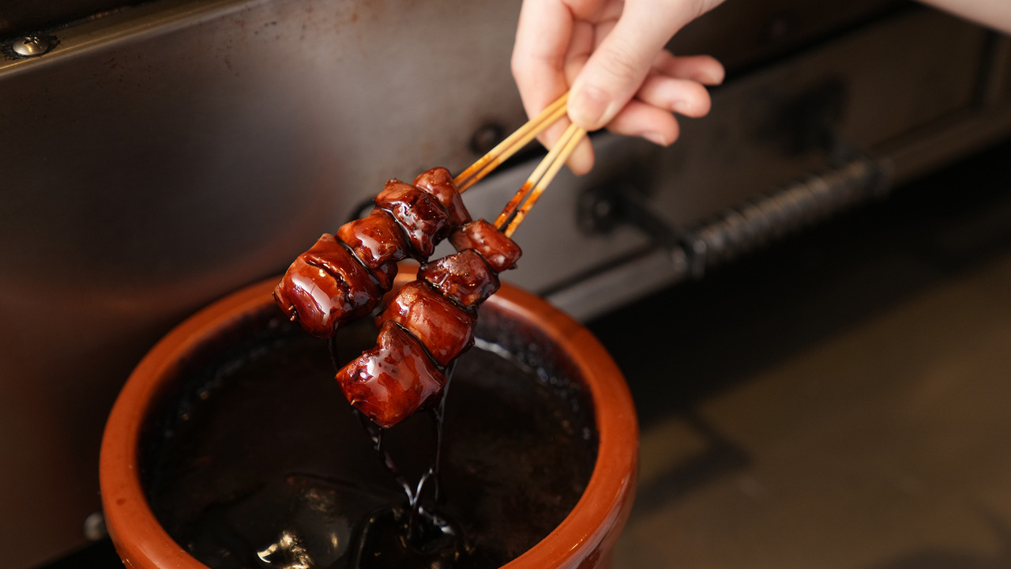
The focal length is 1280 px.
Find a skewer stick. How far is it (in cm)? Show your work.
Pixel: (512, 144)
Endpoints: (457, 187), (567, 100)
Size in the image = √((567 − 457)² + (187 − 100)²) = 140 px
Real size ≈ 5.4 cm
Depth = focal length × real size / size in the image = 1280 × 5.4 / 140 = 49.4 cm
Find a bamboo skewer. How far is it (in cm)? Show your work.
Pixel: (538, 180)
Endpoints: (501, 230), (580, 128)
Size in the image = √((580 − 501)² + (230 − 128)²) = 129 px
Real size ≈ 4.9 cm
Depth = focal length × real size / size in the image = 1280 × 4.9 / 129 = 48.6 cm
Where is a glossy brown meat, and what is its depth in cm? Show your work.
Pixel: (390, 378)
Endpoints: (351, 403), (426, 355)
Size in the image = √((426 − 351)² + (403 − 355)²) = 89 px
Real size ≈ 2.9 cm
Depth = focal length × real size / size in the image = 1280 × 2.9 / 89 = 41.7 cm
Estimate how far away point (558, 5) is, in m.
0.52
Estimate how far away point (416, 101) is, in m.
0.54
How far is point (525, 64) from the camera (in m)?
0.52
